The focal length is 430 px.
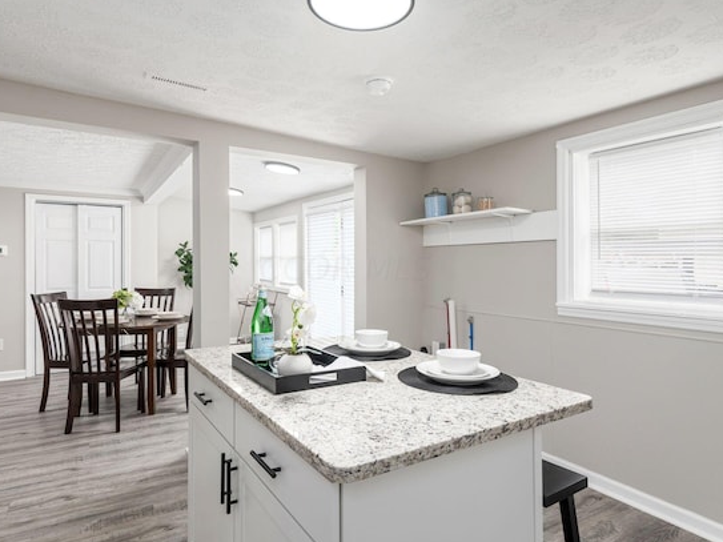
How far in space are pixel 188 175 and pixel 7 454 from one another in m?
2.75

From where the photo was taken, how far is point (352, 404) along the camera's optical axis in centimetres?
121

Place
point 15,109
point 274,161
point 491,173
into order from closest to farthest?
point 15,109, point 491,173, point 274,161

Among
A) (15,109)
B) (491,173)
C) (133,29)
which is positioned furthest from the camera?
(491,173)

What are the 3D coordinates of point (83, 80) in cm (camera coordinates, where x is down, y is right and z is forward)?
(-99, -145, 219)

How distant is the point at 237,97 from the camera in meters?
2.43

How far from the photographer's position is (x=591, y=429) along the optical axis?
9.01 feet

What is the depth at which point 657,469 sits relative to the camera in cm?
245

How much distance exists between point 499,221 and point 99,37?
2.66 metres

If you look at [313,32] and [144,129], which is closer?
[313,32]

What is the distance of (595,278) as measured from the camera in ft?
9.34

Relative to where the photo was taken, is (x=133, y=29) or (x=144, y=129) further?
(x=144, y=129)

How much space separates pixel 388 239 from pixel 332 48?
2023mm

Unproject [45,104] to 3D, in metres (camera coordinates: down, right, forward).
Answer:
(-0.91, -1.72, 2.29)

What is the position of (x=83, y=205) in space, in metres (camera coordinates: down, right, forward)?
(-0.81, -3.45, 5.23)

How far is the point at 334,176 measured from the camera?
4557 millimetres

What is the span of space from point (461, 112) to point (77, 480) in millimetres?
3250

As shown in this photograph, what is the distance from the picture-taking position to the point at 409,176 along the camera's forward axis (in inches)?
153

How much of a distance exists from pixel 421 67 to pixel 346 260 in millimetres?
3172

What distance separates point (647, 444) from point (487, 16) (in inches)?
93.7

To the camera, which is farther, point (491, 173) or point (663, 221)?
point (491, 173)

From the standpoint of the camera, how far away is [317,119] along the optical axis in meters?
2.79

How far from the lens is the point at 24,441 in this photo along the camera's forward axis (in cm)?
313
